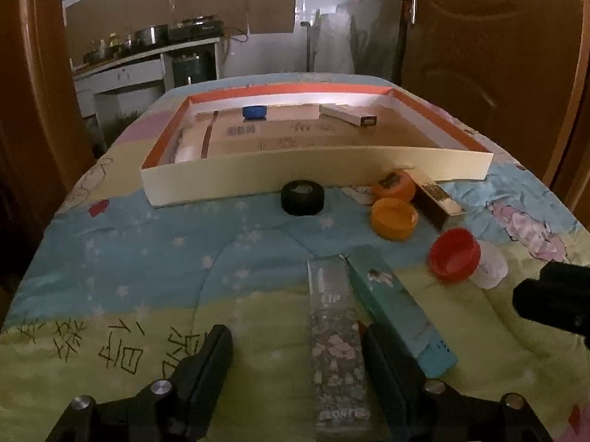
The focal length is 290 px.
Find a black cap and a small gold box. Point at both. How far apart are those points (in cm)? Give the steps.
Black cap: pixel (302, 197), depth ≈ 18.5 cm
Small gold box: pixel (438, 205), depth ≈ 17.3 cm
Offset in the image plane ≈ 9.0 cm
Depth offset = 18.5 - 17.3 = 1.2 cm
Straight-line distance = √(offset in the image plane² + depth offset²) = √(9.0² + 1.2²) = 9.1 cm
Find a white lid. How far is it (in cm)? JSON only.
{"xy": [492, 266], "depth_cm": 14.5}
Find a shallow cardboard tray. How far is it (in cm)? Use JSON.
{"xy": [302, 172], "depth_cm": 19.9}
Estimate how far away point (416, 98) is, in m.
0.471
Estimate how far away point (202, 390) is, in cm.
7.9
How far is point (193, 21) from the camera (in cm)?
116.5
